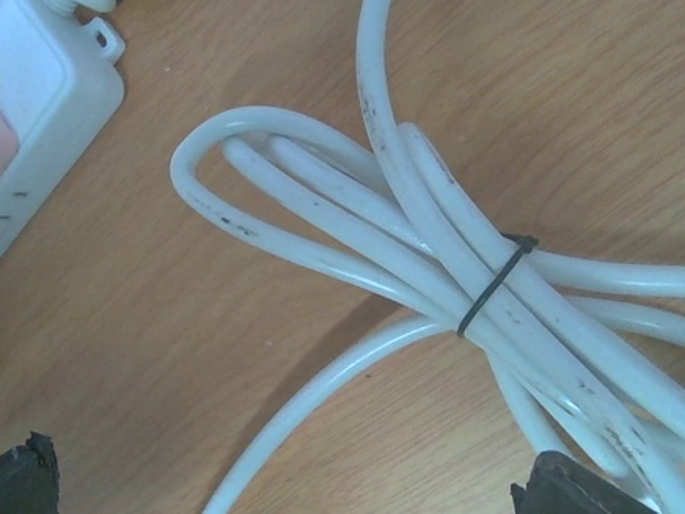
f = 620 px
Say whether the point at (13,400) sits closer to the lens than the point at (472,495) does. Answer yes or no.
no
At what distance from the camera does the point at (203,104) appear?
around 20.5 centimeters
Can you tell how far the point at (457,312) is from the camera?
around 14.3 centimeters
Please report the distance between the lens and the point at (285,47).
around 19.4 centimeters
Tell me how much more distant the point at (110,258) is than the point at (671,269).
around 8.1 centimeters
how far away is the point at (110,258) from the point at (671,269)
around 17.7 centimeters
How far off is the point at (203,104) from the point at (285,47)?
around 3.4 centimeters
